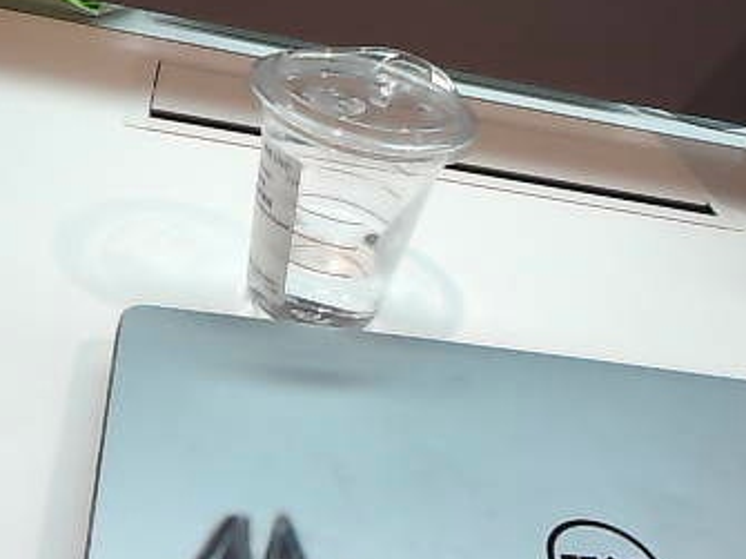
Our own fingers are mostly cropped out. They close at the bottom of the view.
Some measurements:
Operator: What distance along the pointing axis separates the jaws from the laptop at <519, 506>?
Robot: 17.5 cm
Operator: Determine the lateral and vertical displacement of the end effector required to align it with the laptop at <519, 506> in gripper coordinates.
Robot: Right: 6.2 cm, down: 18.8 cm
